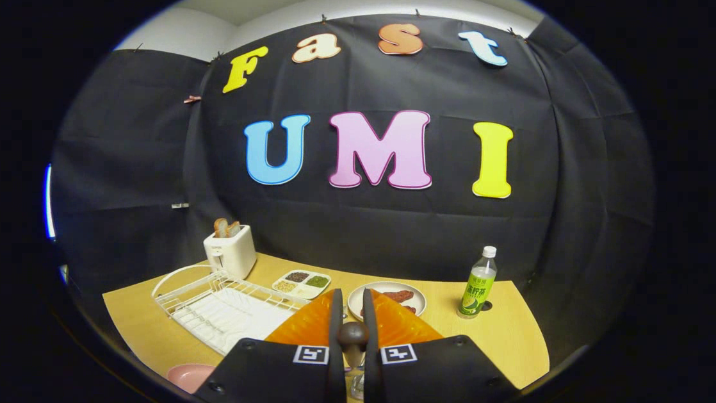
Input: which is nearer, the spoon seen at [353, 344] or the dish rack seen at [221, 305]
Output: The spoon.
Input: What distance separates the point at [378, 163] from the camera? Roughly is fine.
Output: 69 cm.
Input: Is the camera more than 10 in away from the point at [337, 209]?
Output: Yes.
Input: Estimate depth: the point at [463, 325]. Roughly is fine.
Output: 35 cm.
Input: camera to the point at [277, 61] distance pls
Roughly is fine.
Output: 73 cm.
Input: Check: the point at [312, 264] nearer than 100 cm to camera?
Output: Yes.
